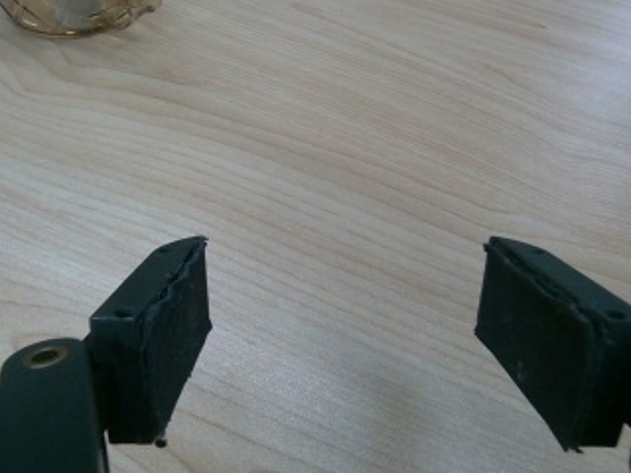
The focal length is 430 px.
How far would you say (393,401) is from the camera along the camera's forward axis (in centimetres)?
13.6

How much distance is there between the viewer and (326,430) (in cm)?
12.9

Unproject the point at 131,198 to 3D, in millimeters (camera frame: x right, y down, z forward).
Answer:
(-74, -15, 169)

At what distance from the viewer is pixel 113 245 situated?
0.16m

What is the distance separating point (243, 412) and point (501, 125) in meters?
0.18

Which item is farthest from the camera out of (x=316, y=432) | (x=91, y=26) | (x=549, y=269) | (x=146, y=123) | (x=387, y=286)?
(x=91, y=26)

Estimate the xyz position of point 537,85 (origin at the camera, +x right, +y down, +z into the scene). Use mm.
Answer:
(118, -80, 229)

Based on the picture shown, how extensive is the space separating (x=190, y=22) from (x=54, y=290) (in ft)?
0.55

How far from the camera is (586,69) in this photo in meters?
0.24

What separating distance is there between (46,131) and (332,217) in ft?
0.43

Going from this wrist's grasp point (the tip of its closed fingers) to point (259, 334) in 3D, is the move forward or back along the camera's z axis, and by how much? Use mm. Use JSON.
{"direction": "forward", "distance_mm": 31}

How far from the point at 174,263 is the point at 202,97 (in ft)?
0.47

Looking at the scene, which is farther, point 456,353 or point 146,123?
point 146,123

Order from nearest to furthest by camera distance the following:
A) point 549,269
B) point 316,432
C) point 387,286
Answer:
1. point 549,269
2. point 316,432
3. point 387,286

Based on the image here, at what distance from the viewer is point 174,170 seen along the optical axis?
179 mm

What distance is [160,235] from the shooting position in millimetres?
161

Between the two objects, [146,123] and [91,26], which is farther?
[91,26]

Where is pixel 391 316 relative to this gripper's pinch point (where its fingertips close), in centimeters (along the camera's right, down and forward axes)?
(2.0, 2.2, 3.9)

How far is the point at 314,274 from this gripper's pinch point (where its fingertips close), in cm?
4.6

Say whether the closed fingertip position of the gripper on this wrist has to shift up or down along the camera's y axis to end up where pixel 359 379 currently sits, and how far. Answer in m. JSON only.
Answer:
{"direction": "down", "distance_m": 0.040}

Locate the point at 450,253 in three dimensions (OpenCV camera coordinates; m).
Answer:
(0.052, 0.007, 0.168)

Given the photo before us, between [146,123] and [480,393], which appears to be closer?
[480,393]

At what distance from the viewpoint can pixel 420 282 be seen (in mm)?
159

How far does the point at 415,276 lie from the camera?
0.16 meters

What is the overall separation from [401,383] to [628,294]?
0.10m

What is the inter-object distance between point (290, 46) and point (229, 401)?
0.603ft

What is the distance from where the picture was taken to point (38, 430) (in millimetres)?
51
